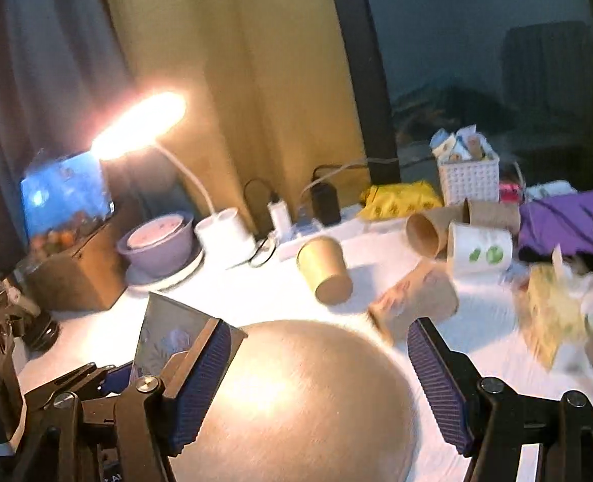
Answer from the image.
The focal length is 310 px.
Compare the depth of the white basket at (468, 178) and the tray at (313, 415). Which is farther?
It would be the white basket.

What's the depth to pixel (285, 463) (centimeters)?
23.1cm or so.

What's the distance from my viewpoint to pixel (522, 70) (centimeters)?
I'd say 54.3cm.

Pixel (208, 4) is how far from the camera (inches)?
Looks like 16.4in.

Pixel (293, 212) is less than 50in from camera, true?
yes

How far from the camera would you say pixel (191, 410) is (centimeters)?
Looks like 7.8cm.

